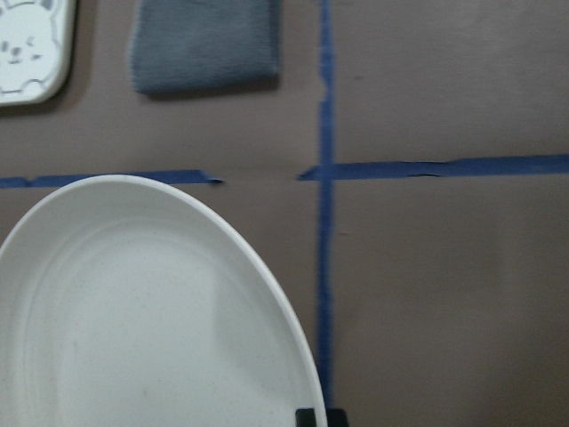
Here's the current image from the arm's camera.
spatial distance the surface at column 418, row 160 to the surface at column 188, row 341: 16.1cm
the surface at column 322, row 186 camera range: 26.2cm
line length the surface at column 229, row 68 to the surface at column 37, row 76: 19.1cm
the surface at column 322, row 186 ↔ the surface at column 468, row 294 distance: 10.5cm
